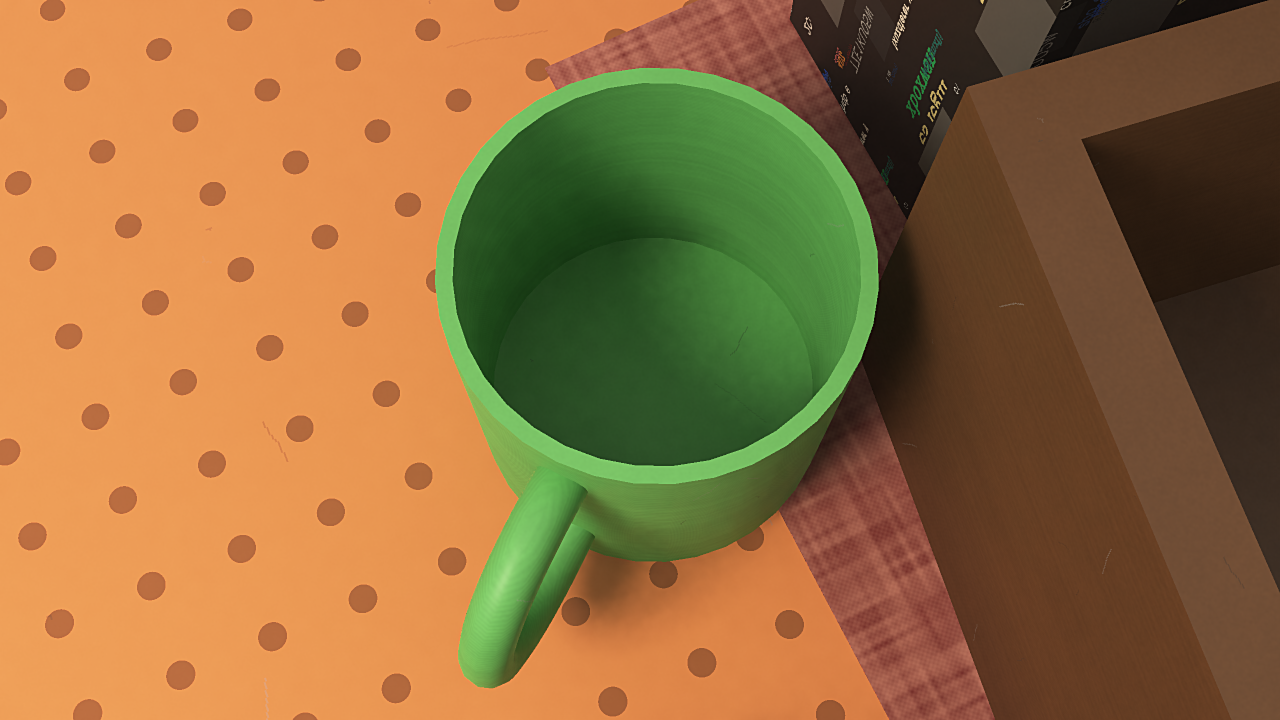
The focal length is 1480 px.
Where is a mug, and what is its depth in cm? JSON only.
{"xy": [645, 328], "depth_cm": 32.7}
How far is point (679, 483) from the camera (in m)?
0.242
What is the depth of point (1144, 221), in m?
0.265
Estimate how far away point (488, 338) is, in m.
0.308
